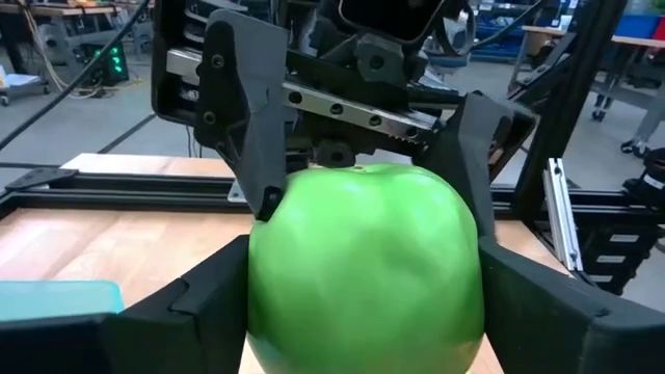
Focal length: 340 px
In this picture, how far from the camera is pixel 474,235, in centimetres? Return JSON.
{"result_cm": 9.6}
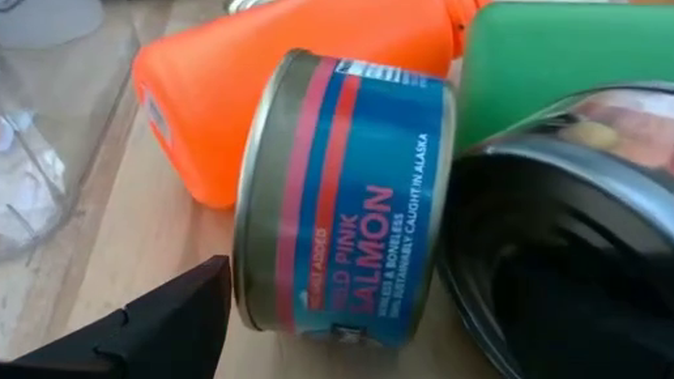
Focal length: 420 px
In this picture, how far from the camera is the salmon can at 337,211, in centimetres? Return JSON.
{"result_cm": 9.0}
